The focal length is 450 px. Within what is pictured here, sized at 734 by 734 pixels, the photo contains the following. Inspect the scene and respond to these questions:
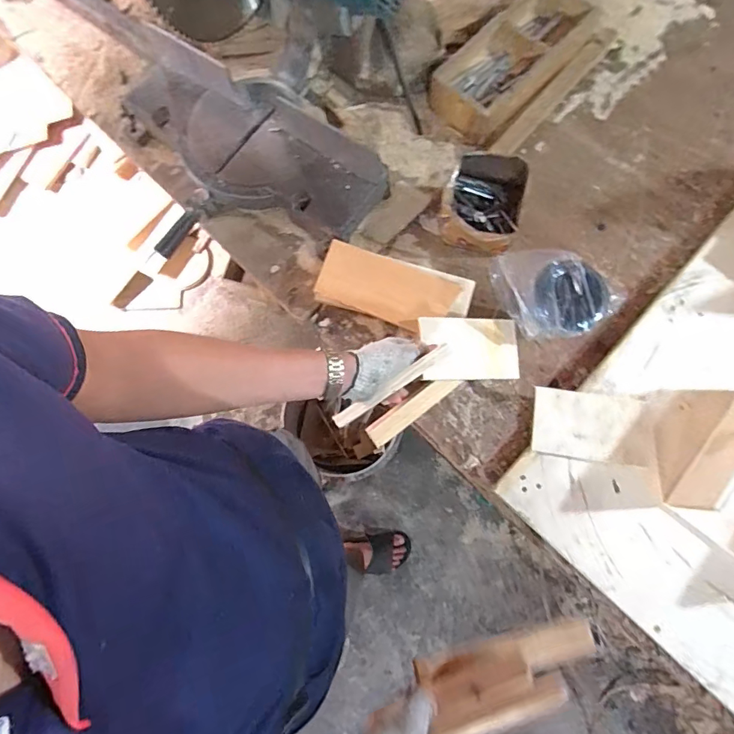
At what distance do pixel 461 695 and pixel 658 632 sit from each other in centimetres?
28.0

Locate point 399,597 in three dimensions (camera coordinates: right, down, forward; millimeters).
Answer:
(92, 660, 1295)

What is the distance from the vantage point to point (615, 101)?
76.6 centimetres

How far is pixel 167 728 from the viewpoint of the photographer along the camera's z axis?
26.3cm

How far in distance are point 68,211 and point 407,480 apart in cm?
151.1

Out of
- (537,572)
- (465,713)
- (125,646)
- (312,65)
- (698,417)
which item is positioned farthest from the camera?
(537,572)

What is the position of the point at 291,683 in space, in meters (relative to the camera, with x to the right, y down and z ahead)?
(-0.068, 0.284, 0.408)

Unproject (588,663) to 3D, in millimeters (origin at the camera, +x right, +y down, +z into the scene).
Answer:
(604, 807, 1233)

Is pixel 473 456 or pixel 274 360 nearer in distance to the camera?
pixel 274 360

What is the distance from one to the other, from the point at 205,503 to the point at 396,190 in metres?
0.591

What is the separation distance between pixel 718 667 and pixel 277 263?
0.808m

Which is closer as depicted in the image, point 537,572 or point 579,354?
point 579,354

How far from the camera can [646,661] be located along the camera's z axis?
48.13 inches

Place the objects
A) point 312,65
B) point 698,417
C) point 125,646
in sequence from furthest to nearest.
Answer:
point 312,65 > point 698,417 > point 125,646

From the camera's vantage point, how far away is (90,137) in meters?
1.582

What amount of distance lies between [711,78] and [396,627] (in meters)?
1.415

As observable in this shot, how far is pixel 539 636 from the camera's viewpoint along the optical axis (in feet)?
1.648

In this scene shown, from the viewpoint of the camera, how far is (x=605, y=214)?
728 millimetres

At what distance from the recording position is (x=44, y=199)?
1.601 m

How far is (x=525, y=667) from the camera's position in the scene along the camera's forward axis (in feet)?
1.486

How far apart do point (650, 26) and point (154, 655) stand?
1.107 metres

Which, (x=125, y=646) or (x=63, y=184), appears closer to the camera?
(x=125, y=646)

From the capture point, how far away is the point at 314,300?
703 millimetres
